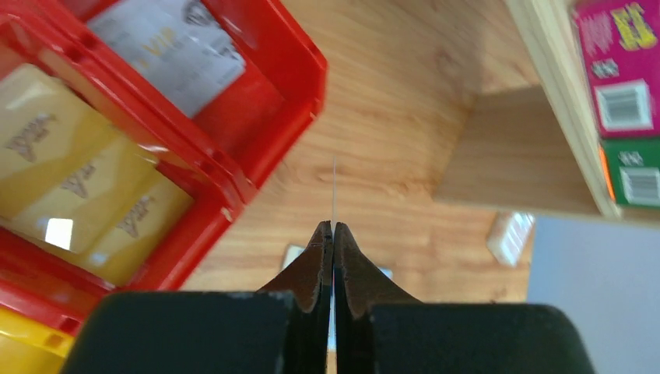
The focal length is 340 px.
Camera-to-point (544, 142) range?
40.5 cm
Is point (424, 128) more in the foreground than point (566, 97)? Return a boolean.
false
Tell me how far into the scene point (635, 143) sits, measured from the camera.
24.2 cm
Quick one: depth of point (105, 232)?
24.2 cm
How much is the distance from point (49, 219) to point (566, 97)?
35.8 cm
distance camera point (261, 39)
27.7 cm
depth from camera for point (49, 219)
22.1 cm
